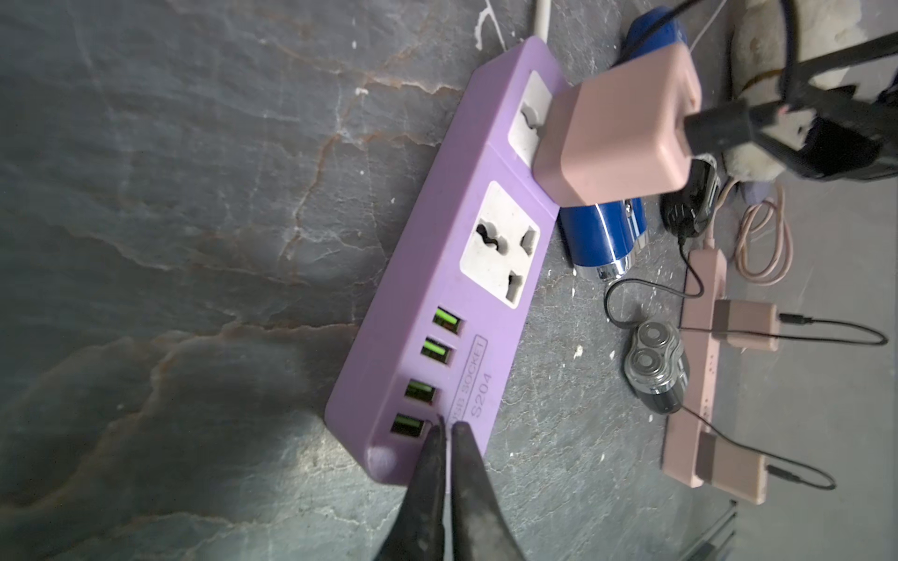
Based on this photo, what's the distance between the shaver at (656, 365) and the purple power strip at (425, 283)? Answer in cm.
That's roughly 22.3 cm.
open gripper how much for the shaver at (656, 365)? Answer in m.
Maybe 0.055 m.
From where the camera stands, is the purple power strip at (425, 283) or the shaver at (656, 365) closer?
The purple power strip, by the look of it.
